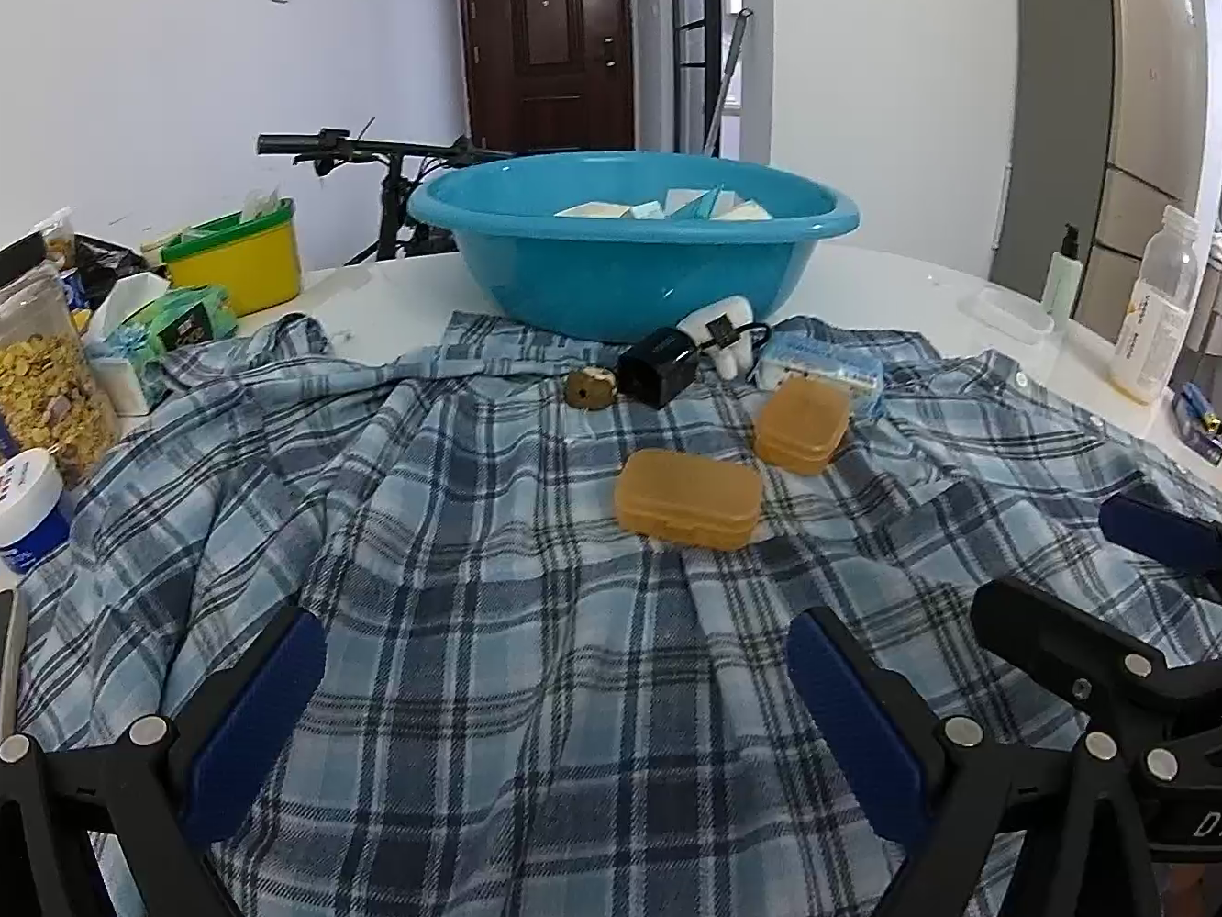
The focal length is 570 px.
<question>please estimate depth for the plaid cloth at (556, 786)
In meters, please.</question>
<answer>Depth: 0.150 meters.</answer>
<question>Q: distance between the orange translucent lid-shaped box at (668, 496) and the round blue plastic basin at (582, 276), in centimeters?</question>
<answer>I get 15.3 centimeters.</answer>
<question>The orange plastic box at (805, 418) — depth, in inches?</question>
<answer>The camera is 10.7 inches from the orange plastic box at (805, 418).</answer>
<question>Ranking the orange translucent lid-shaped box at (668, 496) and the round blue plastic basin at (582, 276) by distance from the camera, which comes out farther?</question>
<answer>The round blue plastic basin, I'd say.</answer>
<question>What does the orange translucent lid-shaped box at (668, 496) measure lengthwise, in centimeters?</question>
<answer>It measures roughly 6.1 centimeters.</answer>
